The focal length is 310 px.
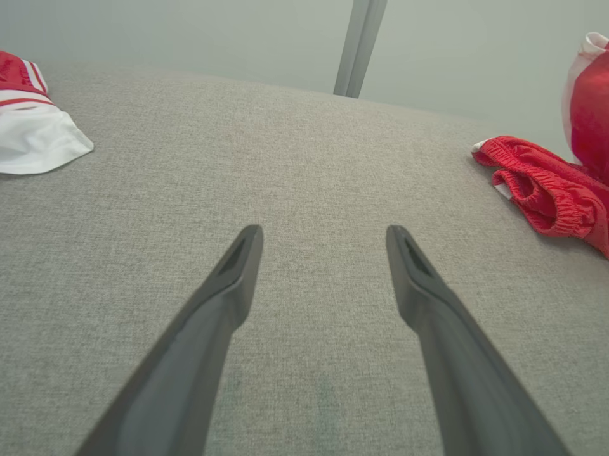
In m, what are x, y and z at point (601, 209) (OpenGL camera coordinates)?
(0.242, 0.015, -0.235)

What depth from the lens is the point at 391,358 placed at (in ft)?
0.558

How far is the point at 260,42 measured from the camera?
0.620m

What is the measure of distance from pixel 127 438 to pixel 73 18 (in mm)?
754

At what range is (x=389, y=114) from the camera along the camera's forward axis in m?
0.384

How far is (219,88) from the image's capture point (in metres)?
0.353

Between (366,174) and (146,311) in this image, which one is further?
(366,174)

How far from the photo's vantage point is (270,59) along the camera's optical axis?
0.647 metres

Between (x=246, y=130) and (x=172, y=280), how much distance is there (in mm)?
171

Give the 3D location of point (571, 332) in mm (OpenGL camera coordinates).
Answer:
(181, -72, -199)

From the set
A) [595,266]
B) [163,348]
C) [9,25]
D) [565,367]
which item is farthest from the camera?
[9,25]

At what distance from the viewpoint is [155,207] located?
207 mm

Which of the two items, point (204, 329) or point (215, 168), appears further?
point (215, 168)

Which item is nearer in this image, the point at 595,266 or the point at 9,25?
the point at 595,266

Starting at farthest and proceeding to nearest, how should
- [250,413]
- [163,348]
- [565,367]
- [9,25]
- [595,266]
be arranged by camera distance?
[9,25], [595,266], [565,367], [250,413], [163,348]

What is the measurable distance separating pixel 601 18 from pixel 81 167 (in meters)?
1.053

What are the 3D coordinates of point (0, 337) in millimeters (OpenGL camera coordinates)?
(-142, -52, -142)

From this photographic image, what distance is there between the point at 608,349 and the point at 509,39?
0.763 metres

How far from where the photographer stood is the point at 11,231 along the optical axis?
6.96 inches

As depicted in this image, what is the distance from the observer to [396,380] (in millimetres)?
163

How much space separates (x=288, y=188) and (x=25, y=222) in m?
0.167

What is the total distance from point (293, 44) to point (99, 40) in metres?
0.375

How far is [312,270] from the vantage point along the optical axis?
0.196m
